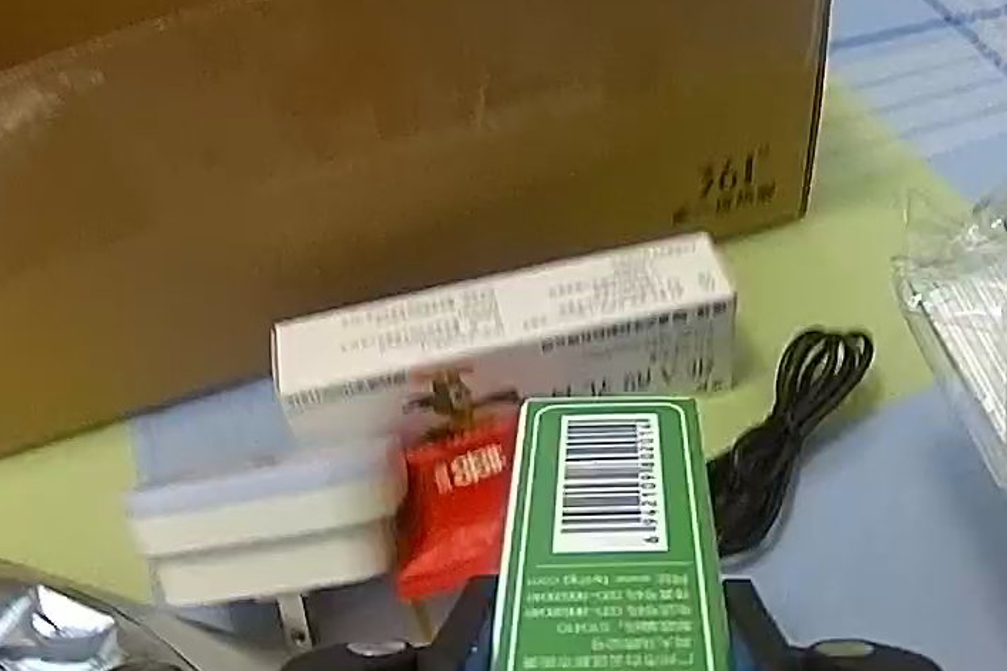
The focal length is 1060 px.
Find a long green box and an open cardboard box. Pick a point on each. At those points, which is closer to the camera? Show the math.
Long green box: at (610, 576), depth ~ 12.9 cm
Open cardboard box: at (296, 177), depth ~ 26.6 cm
Comparison: 12.9 < 26.6
Answer: long green box
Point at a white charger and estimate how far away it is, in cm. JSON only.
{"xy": [254, 533], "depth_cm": 21.7}
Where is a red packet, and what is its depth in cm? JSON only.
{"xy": [453, 505], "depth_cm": 25.1}
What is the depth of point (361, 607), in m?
0.247
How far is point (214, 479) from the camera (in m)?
0.217
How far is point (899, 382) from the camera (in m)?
0.308
